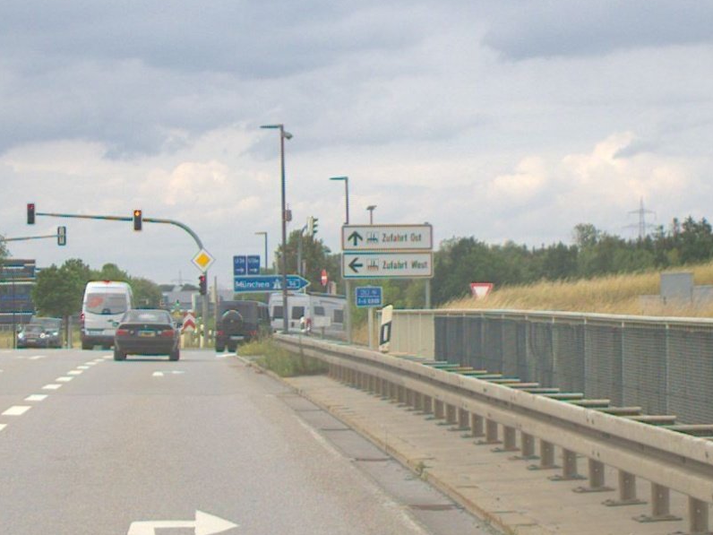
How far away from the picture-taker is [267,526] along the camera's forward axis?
2030cm

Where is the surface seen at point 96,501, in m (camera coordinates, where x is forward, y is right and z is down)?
(22.49, -1.91, 1.71)

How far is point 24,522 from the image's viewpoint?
2056 cm

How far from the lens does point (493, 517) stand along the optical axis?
20.8 m

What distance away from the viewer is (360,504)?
22.5 m

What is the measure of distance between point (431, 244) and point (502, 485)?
3499 centimetres

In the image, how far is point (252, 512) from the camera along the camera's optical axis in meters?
21.8

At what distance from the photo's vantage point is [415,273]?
5821 centimetres

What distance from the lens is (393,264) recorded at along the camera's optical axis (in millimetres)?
57896

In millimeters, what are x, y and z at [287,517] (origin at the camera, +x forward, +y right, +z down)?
(21176, -474, 1713)

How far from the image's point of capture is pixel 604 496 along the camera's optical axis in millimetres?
21740

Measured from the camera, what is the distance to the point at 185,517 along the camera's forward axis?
69.1 ft

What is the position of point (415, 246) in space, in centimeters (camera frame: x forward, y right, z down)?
(5817, 110, -39)
